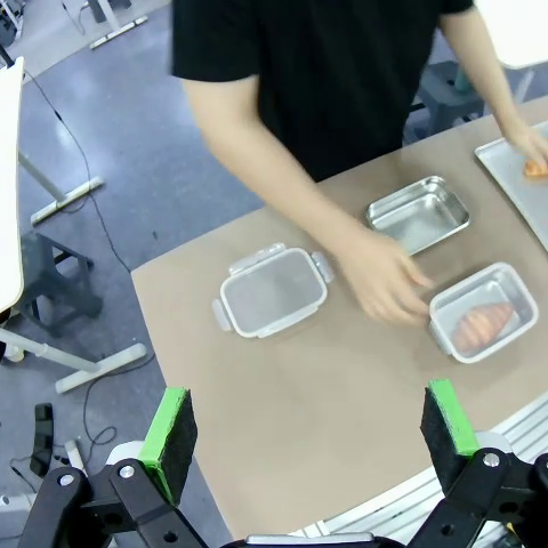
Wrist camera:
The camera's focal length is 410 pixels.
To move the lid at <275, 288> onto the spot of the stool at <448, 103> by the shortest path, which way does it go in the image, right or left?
right
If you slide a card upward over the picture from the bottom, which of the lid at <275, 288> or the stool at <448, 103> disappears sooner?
the lid
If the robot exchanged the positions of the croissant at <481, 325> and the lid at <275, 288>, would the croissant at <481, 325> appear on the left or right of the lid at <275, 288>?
left
